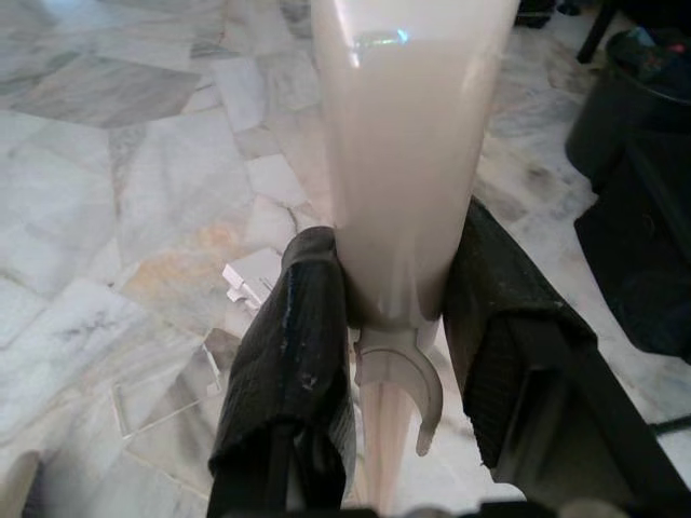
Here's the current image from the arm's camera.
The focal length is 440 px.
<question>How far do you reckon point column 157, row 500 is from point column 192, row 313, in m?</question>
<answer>0.328 m</answer>
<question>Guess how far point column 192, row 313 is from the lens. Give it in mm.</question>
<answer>874 mm</answer>
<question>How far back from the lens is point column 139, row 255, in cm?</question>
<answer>94.8 cm</answer>
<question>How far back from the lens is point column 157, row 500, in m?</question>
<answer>0.684 m</answer>
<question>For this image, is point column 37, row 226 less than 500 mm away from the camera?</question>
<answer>no</answer>
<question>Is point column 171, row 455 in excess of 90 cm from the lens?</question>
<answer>no</answer>
